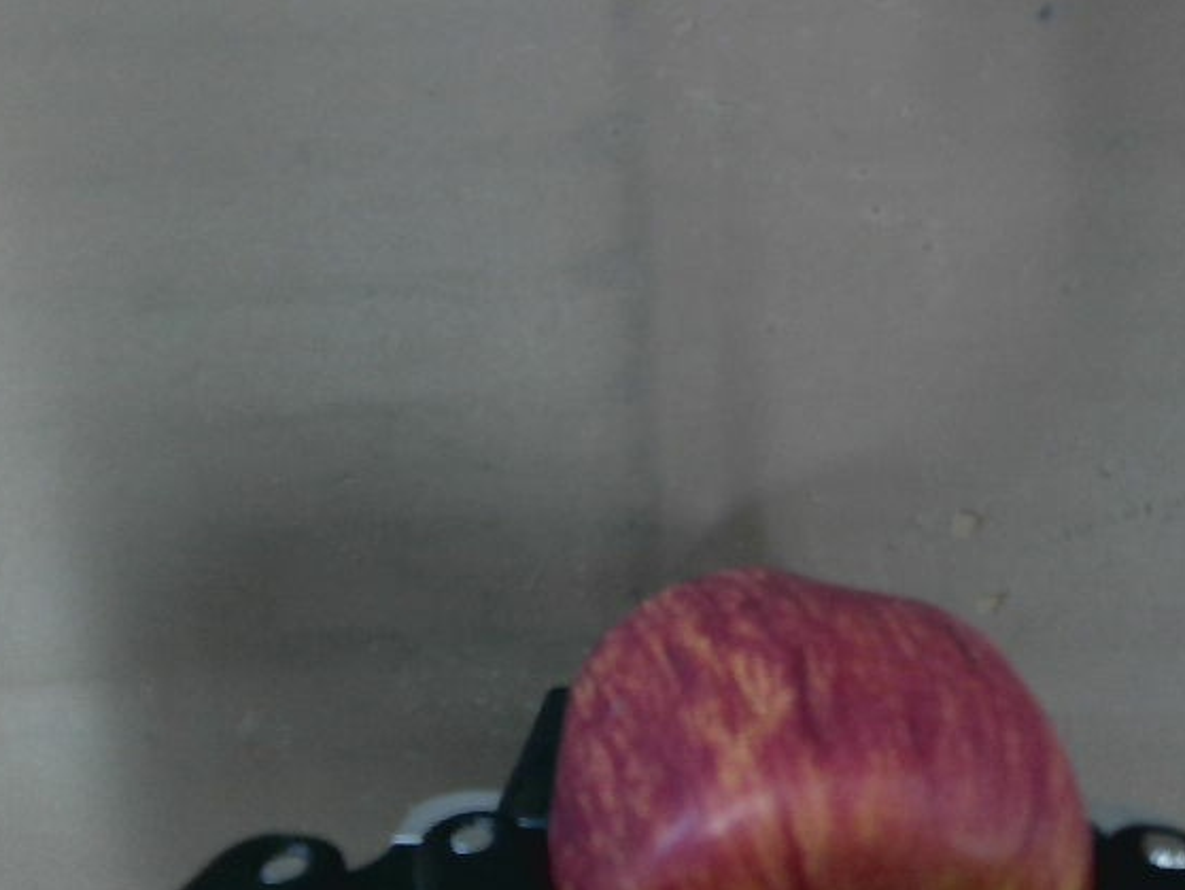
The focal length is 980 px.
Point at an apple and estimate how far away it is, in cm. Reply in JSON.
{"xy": [799, 752], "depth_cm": 9.6}
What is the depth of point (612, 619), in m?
0.154
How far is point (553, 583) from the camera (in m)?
0.153
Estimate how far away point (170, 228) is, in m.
0.148
